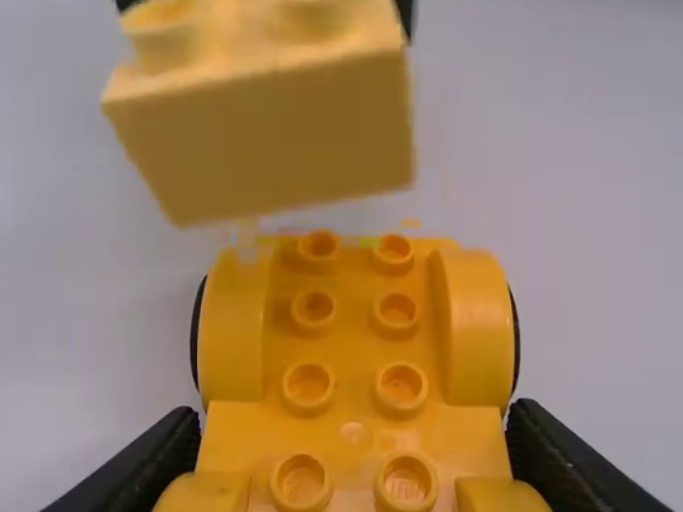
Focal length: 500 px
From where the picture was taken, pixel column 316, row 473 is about seven centimetres away.
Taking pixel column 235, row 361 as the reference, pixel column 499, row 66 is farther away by thirteen centimetres.
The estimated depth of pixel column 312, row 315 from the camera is nine centimetres.
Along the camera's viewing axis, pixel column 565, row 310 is thirteen centimetres out.
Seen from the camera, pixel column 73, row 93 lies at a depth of nineteen centimetres.
